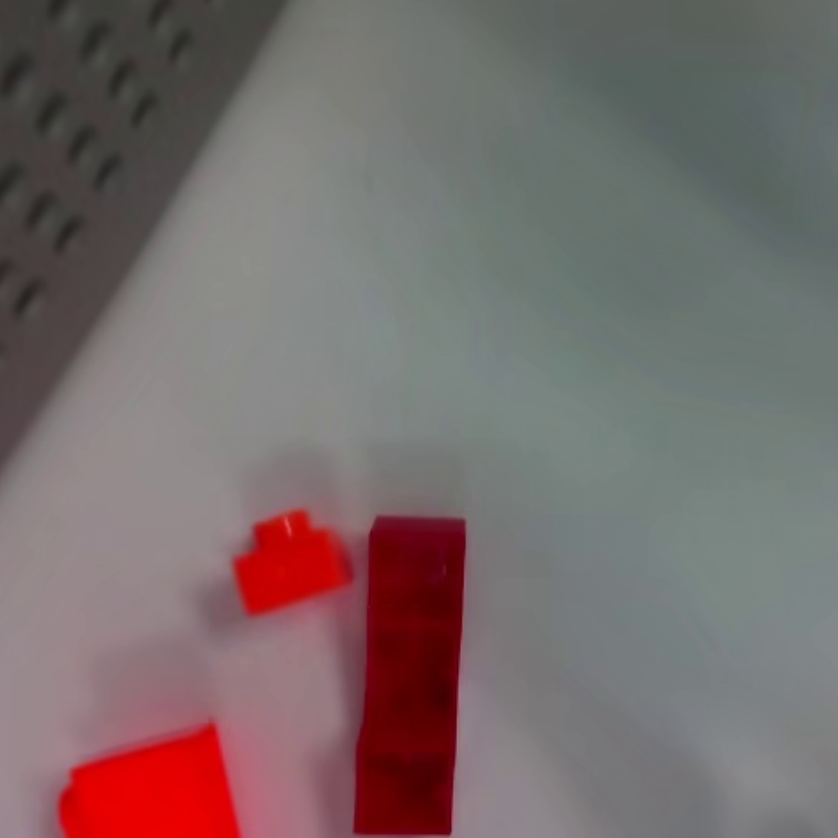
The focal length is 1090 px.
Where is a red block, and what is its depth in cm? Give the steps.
Position in the image: (295, 560)
Edge pixels: (236, 577), (338, 541)
Apparent size = √((338 − 236)² + (577 − 541)²) = 108 px
Physical size ≈ 1.7 cm
Distance = focal length × physical size ÷ apparent size = 1090 × 1.7 ÷ 108 = 17.2 cm
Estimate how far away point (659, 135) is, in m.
0.196
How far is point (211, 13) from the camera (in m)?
0.158
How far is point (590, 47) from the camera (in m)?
0.196
